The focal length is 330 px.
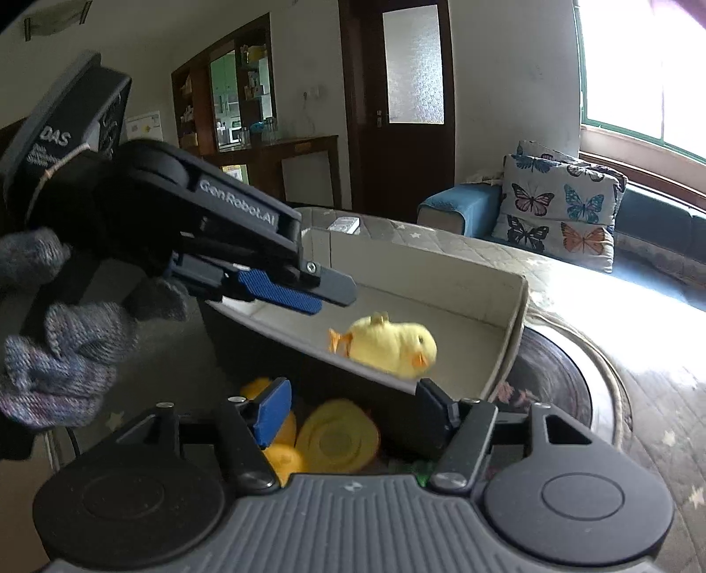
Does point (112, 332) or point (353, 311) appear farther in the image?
point (353, 311)

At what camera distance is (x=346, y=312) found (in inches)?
14.96

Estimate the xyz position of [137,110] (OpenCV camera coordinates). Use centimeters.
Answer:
(-287.0, -257.0, 304.0)

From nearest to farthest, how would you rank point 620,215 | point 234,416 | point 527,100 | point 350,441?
point 234,416, point 350,441, point 620,215, point 527,100

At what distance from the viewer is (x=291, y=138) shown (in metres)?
2.335

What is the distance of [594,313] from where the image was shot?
0.354 meters

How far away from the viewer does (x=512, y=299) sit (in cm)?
31.4

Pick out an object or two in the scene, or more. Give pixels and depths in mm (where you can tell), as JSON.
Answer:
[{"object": "box", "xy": [508, 318]}, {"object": "round dark trivet", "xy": [552, 375], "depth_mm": 277}]

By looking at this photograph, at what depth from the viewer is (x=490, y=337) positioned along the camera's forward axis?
0.328m

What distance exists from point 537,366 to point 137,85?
16.319 feet

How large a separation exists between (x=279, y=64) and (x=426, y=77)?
50.24 inches

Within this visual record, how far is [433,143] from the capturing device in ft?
6.752

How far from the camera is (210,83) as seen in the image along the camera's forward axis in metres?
3.278

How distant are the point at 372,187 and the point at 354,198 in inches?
6.67

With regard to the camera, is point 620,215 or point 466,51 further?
point 466,51

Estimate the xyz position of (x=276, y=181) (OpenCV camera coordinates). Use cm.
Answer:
(-70.4, -112.8, 278.0)

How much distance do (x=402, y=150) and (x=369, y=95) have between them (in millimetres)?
534

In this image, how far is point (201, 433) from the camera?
79 mm
